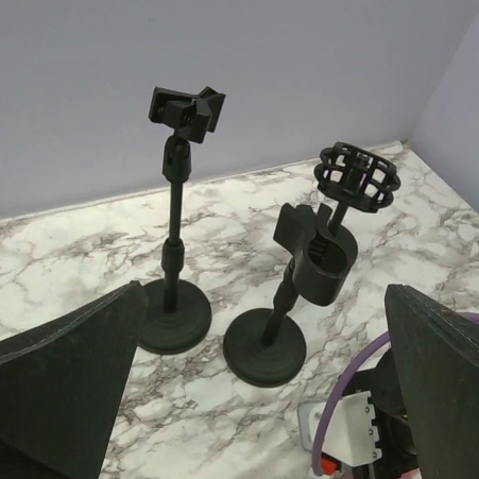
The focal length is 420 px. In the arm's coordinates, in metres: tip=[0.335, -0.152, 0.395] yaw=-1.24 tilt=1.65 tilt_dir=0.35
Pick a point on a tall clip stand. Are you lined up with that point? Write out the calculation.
Tall clip stand: at (264, 344)
Going straight down, the gripper lands: below the picture
Gap right in the picture ~ 0.062 m
Gap up in the picture ~ 0.191 m
Picture right, in the arm's axes = (cos(yaw), sin(yaw)) = (cos(-1.24), sin(-1.24)) = (0.325, -0.946)
Picture up, in the arm's axes = (-sin(yaw), cos(yaw)) = (0.946, 0.325)
Move = gap right * picture right + gap up * picture up = 0.062 * (0.325, -0.946) + 0.191 * (0.946, 0.325) = (0.201, 0.003) m
Target = tip + move = (0.335, -0.152) + (0.201, 0.003) = (0.536, -0.149) m
Distance to move = sqrt(0.201**2 + 0.003**2) = 0.201 m
Lined up (within 0.02 m)? 0.201 >= 0.02, so no
